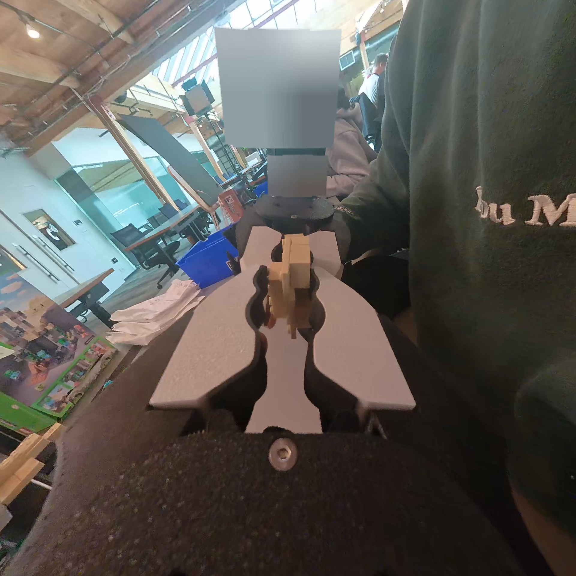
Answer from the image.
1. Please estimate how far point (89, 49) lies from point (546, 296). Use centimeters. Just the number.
619
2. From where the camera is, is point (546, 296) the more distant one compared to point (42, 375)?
no
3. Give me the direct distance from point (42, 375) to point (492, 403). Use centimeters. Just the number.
69
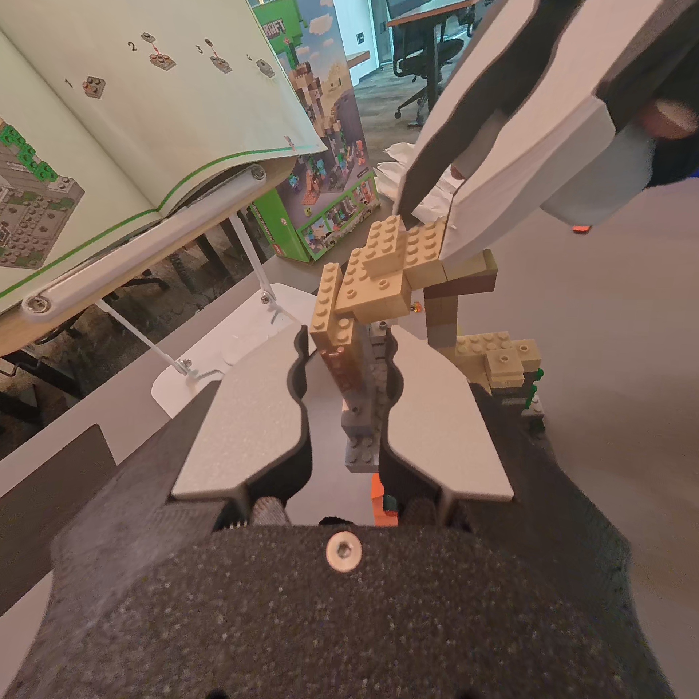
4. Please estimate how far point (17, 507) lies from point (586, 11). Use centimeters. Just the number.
54
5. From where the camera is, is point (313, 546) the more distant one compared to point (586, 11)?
no
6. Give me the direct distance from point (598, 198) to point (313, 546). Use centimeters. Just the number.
14
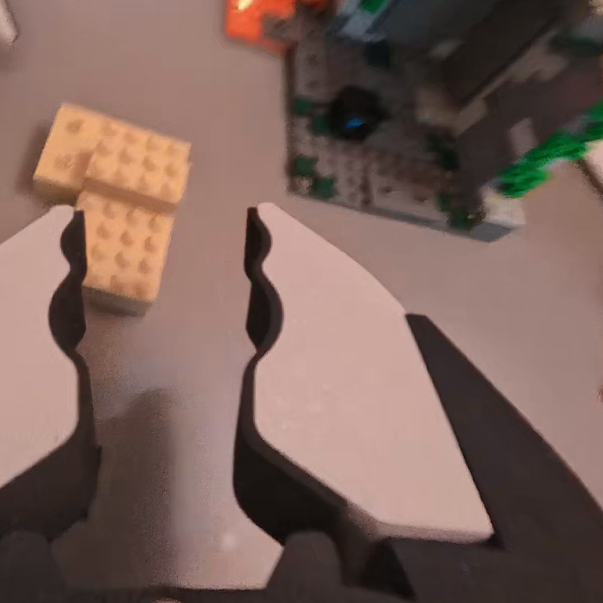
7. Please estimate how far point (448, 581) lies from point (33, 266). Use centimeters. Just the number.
8
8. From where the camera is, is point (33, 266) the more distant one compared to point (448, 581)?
yes
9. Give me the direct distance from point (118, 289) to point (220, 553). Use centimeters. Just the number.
8
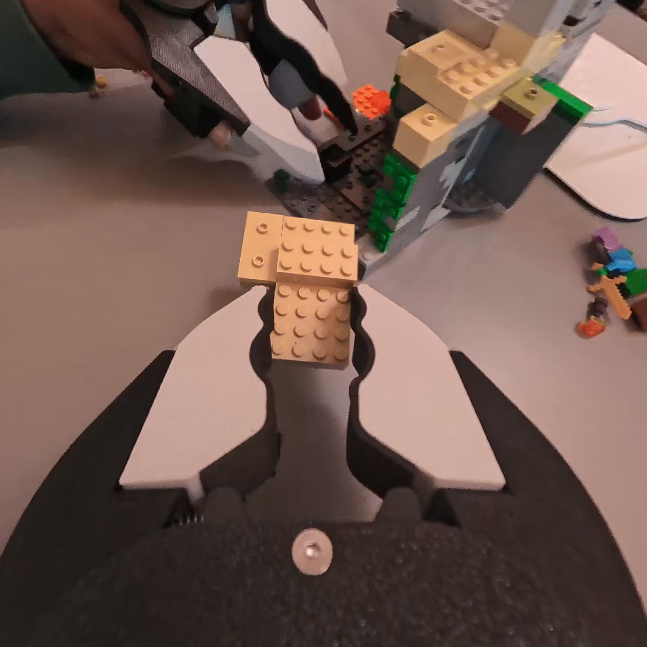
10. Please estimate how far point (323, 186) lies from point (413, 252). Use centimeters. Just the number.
7
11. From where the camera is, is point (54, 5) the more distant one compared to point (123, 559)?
yes
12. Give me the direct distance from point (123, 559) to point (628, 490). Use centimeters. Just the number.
21
